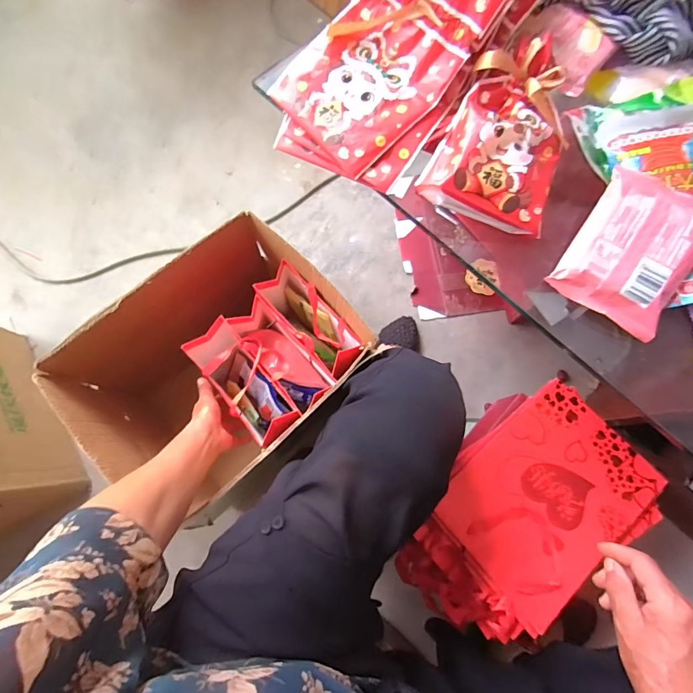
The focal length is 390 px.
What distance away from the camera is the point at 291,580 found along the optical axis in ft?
1.090

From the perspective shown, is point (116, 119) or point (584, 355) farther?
point (116, 119)

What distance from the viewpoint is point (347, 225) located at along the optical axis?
93.0 centimetres

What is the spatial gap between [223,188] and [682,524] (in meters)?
1.179

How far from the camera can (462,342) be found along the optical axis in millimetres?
873

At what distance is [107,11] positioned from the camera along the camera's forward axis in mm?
1100

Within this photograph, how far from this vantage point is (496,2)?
35.6 cm

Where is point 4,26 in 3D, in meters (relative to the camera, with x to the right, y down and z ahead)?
(-0.924, -0.866, 1.045)

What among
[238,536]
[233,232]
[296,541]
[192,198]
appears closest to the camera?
[296,541]

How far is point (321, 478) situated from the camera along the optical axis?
1.098 ft

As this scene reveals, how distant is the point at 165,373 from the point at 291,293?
385mm

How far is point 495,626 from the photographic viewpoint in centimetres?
47.5

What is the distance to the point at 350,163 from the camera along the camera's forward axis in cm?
39.8

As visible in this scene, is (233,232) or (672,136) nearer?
(672,136)

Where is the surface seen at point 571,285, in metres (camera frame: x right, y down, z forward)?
(0.215, -0.058, 0.369)

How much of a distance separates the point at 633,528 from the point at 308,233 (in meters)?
0.815

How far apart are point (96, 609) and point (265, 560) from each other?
0.125 meters

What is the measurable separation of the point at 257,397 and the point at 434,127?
49.8cm

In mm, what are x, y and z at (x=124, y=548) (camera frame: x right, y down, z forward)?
(-178, 162, 311)

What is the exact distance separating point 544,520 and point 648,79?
0.529 meters

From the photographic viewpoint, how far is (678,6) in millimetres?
427

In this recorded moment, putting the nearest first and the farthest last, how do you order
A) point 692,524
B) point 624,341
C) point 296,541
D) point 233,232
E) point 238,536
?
point 296,541, point 238,536, point 233,232, point 692,524, point 624,341
